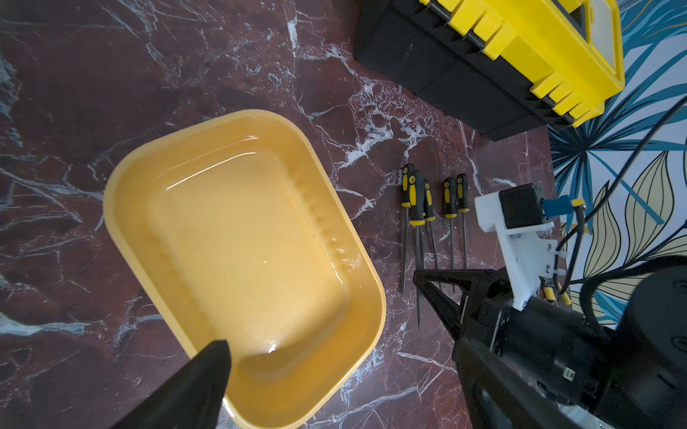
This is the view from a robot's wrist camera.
Which way is the tray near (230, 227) from the fingertips, left or right, and how far? -> 11.7 cm left.
What's the depth of the tray in this frame? -> Approx. 25.0 cm.
